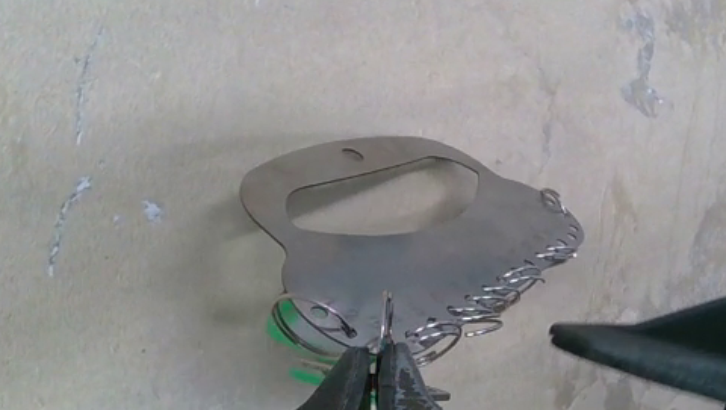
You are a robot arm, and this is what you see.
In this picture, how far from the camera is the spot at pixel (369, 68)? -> 25.5 centimetres
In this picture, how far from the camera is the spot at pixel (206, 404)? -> 21.5 centimetres
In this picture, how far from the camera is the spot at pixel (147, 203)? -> 20.8 centimetres
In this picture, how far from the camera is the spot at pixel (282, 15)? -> 23.5 centimetres
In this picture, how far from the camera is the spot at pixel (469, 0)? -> 28.3 centimetres
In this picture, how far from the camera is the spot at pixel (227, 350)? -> 22.0 centimetres
